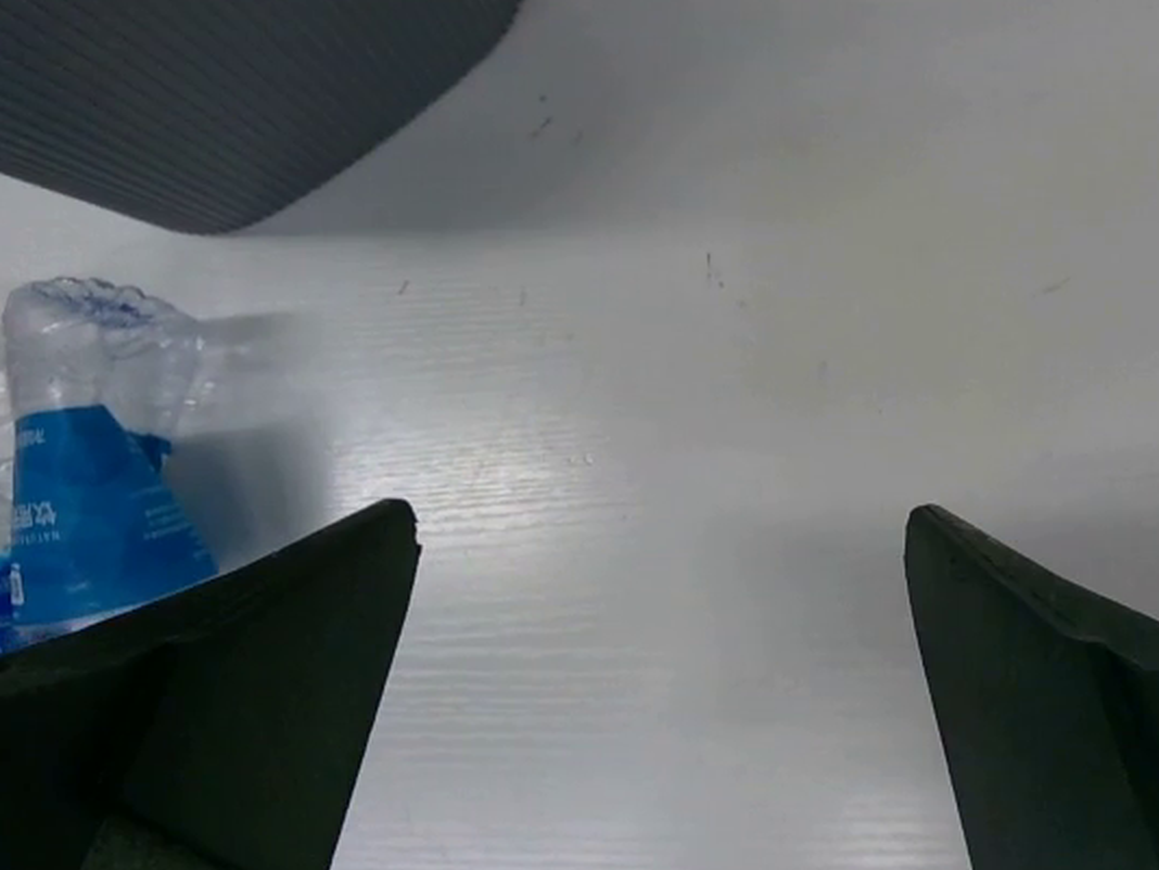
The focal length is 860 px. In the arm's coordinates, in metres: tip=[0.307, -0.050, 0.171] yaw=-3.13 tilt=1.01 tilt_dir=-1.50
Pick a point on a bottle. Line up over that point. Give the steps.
Bottle: pixel (98, 352)
Spot straight below the gripper: (716, 526)
Gap right in the image ≈ -0.189 m
Gap up in the image ≈ 0.052 m
Image right, in the arm's axes = (cos(yaw), sin(yaw)) = (cos(-3.13), sin(-3.13)) = (-1.000, -0.012)
Image up, in the arm's axes = (-sin(yaw), cos(yaw)) = (0.012, -1.000)
Move = gap right · image right + gap up · image up = -0.189 · (-1.000, -0.012) + 0.052 · (0.012, -1.000) = (0.190, -0.050) m
Goal = tip + move = (0.307, -0.050) + (0.190, -0.050) = (0.497, -0.100) m
Distance to move = √(0.190² + (-0.050)²) = 0.196 m
Already lined up (within 0.02 m)? 0.196 ≥ 0.02, so no
